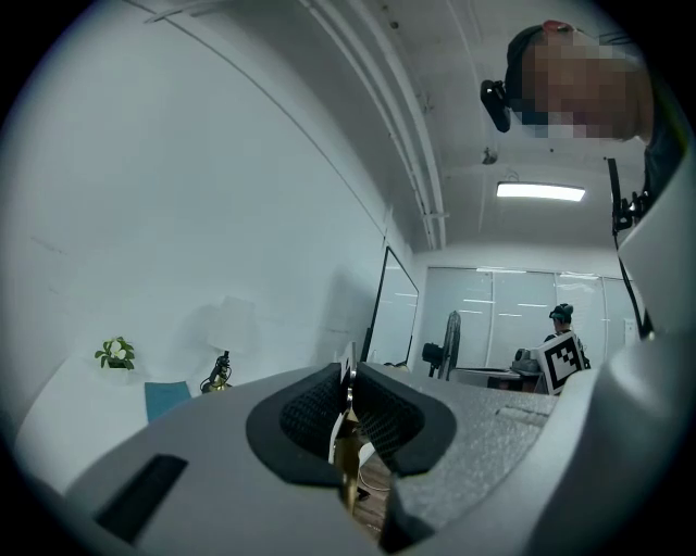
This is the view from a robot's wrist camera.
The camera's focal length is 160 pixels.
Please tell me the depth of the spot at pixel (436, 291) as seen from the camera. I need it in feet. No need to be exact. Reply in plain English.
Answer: Looks like 9 feet.
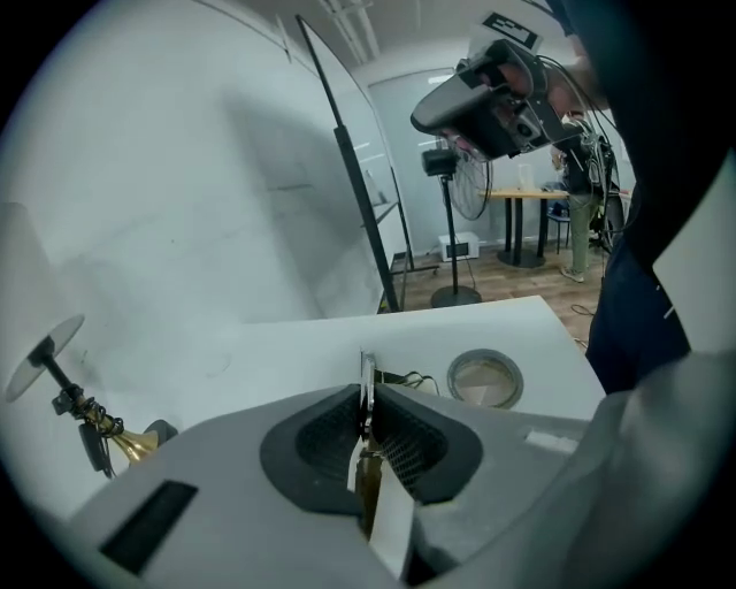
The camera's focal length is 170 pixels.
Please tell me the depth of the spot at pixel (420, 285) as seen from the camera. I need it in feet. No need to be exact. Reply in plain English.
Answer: Looks like 6 feet.
